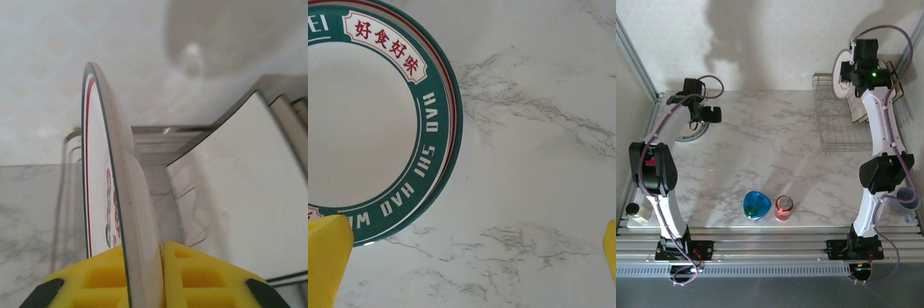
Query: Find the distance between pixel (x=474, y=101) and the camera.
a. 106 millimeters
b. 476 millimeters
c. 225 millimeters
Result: c
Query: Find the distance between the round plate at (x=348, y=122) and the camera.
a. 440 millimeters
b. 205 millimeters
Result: b
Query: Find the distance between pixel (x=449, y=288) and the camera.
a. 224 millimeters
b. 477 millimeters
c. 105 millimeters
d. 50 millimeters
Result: a
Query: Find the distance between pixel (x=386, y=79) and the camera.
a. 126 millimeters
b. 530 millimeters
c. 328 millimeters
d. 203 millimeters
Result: d
